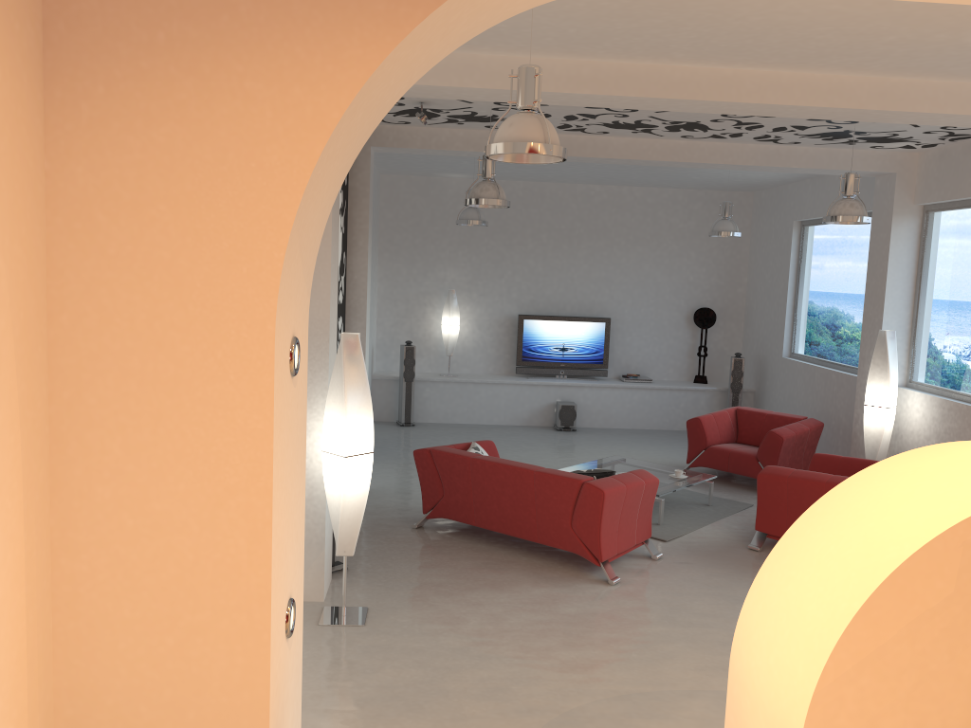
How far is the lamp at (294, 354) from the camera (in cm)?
215.8
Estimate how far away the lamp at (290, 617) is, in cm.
223.6
